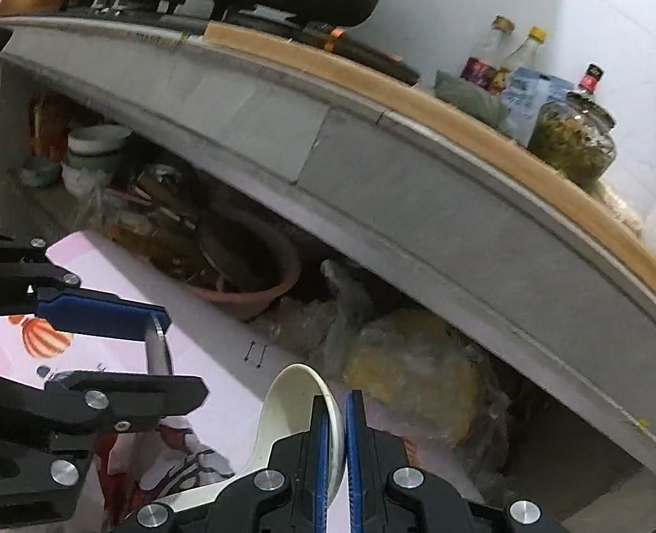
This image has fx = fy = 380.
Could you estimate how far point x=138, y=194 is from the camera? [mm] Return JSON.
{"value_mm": 612}
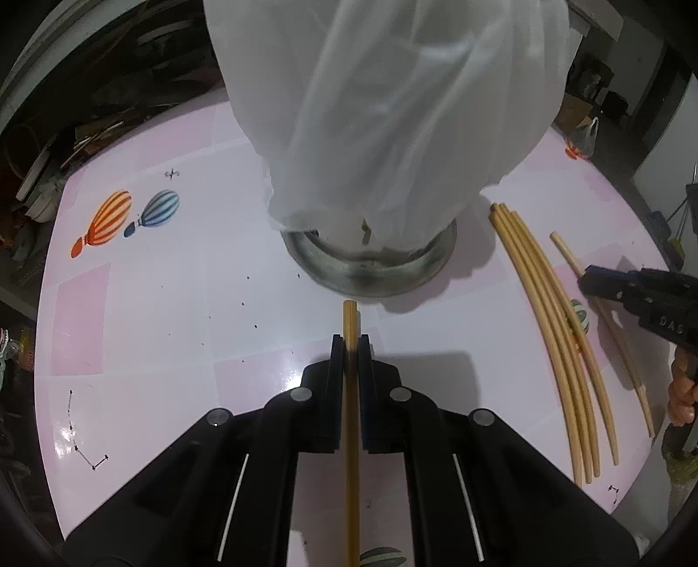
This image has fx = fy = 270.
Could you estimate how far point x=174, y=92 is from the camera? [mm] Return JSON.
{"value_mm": 324}
